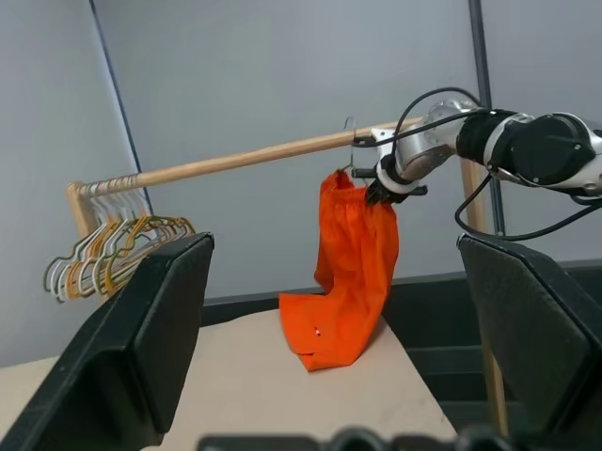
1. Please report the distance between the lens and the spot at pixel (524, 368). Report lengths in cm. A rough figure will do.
8 cm
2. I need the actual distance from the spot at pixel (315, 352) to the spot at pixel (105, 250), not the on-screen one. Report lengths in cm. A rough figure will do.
44 cm
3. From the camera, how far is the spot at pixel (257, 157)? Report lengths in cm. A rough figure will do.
71 cm
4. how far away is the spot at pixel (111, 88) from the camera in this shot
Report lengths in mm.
1432 mm
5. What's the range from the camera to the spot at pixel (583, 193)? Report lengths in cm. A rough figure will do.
33 cm
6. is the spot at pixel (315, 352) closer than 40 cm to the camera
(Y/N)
N
